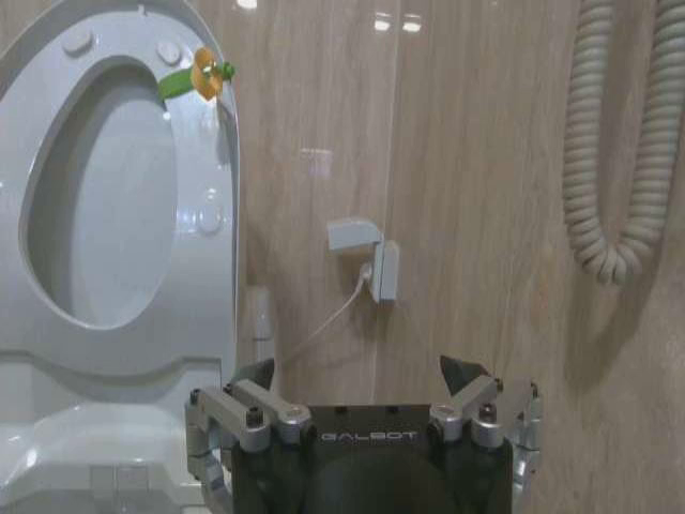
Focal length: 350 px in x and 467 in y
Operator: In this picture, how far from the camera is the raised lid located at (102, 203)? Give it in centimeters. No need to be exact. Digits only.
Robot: 53
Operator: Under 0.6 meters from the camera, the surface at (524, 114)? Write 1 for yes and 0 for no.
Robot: 1
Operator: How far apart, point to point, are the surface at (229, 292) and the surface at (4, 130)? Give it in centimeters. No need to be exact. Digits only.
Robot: 37
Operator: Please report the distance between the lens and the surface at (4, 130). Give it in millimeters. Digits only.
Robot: 488
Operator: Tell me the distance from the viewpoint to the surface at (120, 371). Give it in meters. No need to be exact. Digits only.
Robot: 0.48
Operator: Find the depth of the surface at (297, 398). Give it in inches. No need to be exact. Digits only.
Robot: 33
